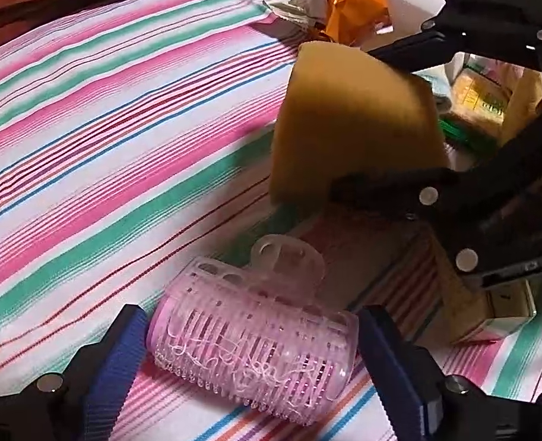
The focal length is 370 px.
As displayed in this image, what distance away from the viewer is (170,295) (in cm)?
11.2

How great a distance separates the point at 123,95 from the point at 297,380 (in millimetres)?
199

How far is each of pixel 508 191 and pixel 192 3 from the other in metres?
0.315

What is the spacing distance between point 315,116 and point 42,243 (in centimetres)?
13.6

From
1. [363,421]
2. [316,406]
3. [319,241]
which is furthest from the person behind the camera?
[319,241]

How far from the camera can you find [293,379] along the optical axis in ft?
0.330

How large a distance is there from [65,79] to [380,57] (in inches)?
8.21

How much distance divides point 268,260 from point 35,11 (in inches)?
13.13

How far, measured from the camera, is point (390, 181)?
0.129 m

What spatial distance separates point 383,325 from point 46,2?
378mm

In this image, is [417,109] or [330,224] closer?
[417,109]

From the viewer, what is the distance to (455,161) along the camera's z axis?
0.695ft

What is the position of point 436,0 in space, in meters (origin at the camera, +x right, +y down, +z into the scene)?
(0.107, -0.138, 0.185)

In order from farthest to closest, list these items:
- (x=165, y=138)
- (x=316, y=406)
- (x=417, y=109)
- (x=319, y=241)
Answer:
(x=165, y=138)
(x=319, y=241)
(x=417, y=109)
(x=316, y=406)

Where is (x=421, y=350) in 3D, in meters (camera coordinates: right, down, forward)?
(0.041, 0.035, 0.088)

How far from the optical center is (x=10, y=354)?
115 millimetres

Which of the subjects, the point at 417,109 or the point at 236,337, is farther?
the point at 417,109

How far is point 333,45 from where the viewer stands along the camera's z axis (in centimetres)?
16.3

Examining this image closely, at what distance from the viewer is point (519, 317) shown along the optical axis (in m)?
0.120

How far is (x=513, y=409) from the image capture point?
65 millimetres

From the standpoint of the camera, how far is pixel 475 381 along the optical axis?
0.435ft

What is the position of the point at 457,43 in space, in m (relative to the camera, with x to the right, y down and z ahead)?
(0.088, -0.081, 0.140)
